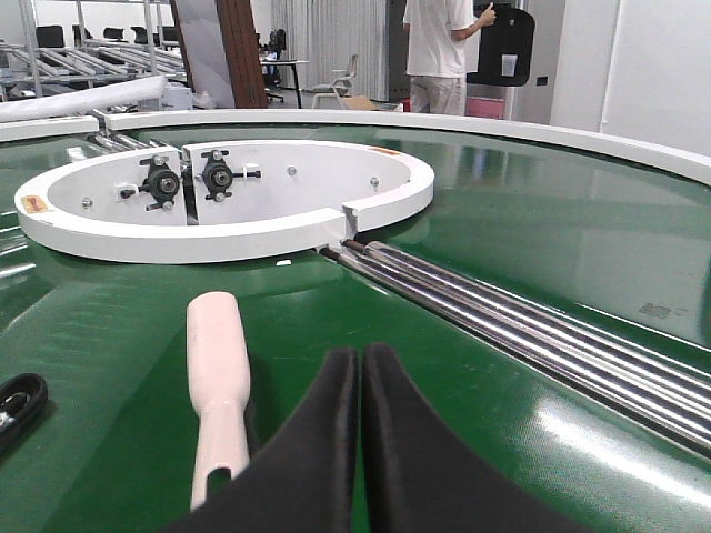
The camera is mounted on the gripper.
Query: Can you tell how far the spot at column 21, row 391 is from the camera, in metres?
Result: 0.386 m.
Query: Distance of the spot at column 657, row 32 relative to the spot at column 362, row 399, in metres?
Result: 3.626 m.
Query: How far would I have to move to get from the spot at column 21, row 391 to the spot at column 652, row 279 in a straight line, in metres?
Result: 0.610 m.
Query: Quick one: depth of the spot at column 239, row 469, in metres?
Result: 0.230 m.
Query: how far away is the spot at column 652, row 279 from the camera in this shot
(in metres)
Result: 0.615 m.
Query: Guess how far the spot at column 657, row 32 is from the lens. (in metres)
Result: 3.088 m.
